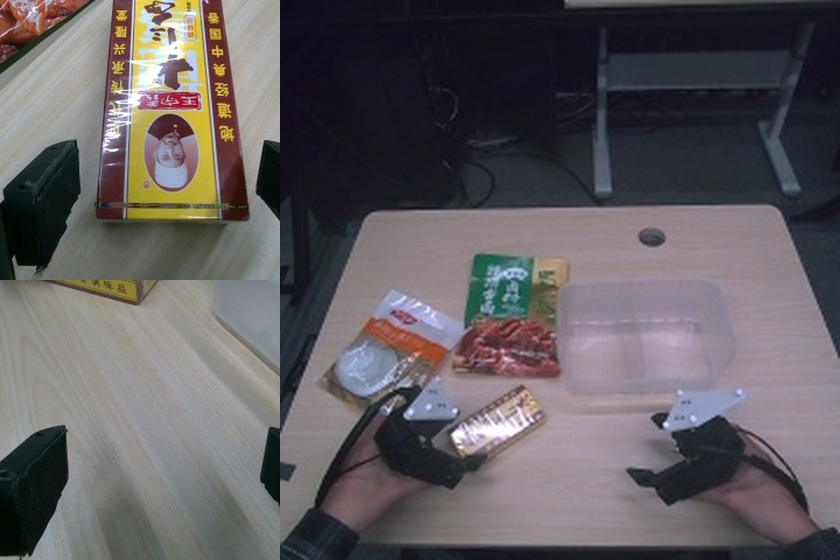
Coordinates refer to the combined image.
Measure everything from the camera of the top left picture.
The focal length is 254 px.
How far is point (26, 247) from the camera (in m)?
0.066
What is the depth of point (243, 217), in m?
0.094
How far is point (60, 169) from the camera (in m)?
0.076
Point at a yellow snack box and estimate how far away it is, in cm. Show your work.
Location: (170, 111)
Edges: (104, 111), (236, 111)
Apparent span = 236 - 104 = 132 px
Real span ≈ 6.1 cm
Depth = focal length * real span / apparent span = 254 * 6.1 / 132 = 11.7 cm
